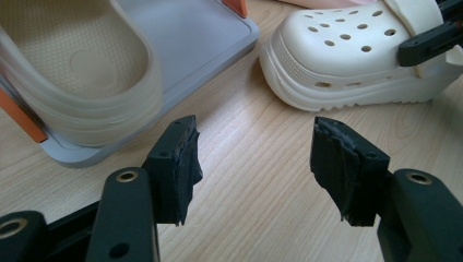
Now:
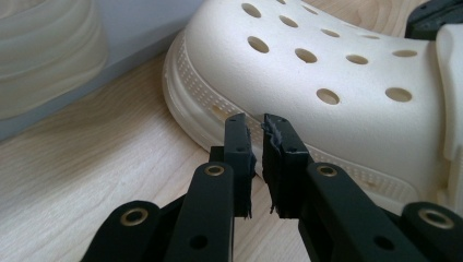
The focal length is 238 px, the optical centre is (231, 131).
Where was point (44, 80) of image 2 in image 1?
[138, 119]
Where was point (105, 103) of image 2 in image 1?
[161, 129]
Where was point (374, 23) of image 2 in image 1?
hidden
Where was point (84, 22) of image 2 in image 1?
[158, 83]
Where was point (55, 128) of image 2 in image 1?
[133, 148]
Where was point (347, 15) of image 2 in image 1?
hidden
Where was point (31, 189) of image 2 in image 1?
hidden
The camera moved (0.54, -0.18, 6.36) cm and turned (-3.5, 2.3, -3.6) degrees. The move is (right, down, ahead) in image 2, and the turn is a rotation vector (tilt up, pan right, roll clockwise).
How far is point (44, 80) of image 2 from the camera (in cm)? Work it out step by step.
Same point in image 1: (138, 119)
Lens distortion: small
With the camera's turn undone = (138, 119) rotated by (3.5, -2.3, 3.6) degrees = (128, 98)
Disparity in x = 128 − 44 = 84 px
Pixels from centre = 128 − 231 = -103 px
Depth = (focal length × move right − pixels from centre × move ahead) ÷ disparity = (238 × 0.54 − (-103) × 6.36) ÷ 84 = (128.52 − (-655.08)) ÷ 84 = 783.6 ÷ 84 = 9.3 cm
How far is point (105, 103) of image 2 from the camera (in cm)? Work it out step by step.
Same point in image 1: (161, 129)
Lens distortion: small
With the camera's turn undone = (161, 129) rotated by (3.5, -2.3, 3.6) degrees = (151, 110)
Disparity in x = 151 − 105 = 46 px
Pixels from centre = 151 − 231 = -80 px
Depth = (focal length × move right − pixels from centre × move ahead) ÷ disparity = (238 × 0.54 − (-80) × 6.36) ÷ 46 = (128.52 − (-508.8)) ÷ 46 = 637.32 ÷ 46 = 13.9 cm
